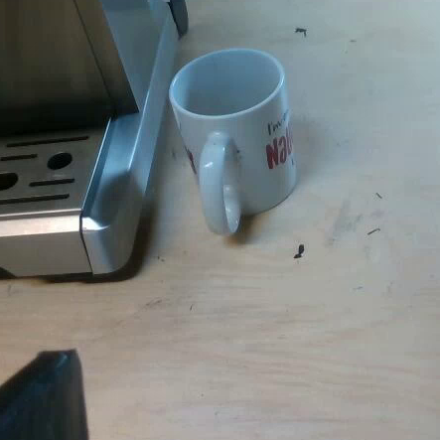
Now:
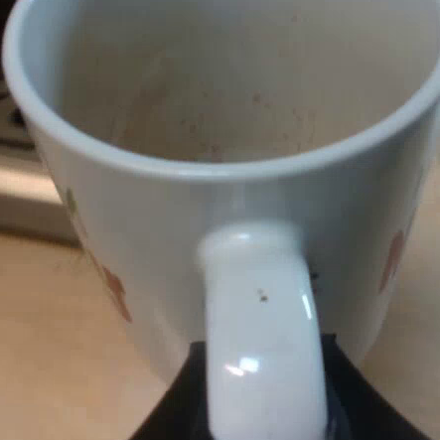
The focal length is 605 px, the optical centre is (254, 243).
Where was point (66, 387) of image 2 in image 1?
[5, 371]
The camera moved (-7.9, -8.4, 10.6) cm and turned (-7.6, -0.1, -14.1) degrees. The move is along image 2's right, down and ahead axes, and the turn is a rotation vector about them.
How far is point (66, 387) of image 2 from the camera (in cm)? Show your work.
Same point in image 1: (5, 371)
Lens distortion: small
With the camera's turn undone = (5, 371) rotated by (7.6, 0.1, 14.1) degrees = (-4, 227)
Parallax in y = 227 - 387 = -160 px
Pixels from centre = 227 - 243 = -16 px
Depth = (focal length × move down - pixels from centre × move ahead) / parallax = (605 × (-8.4) - (-16) × 10.6) / (-160) = (-5082 - (-169.6)) / (-160) = -4912.4 / (-160) = 30.7 cm
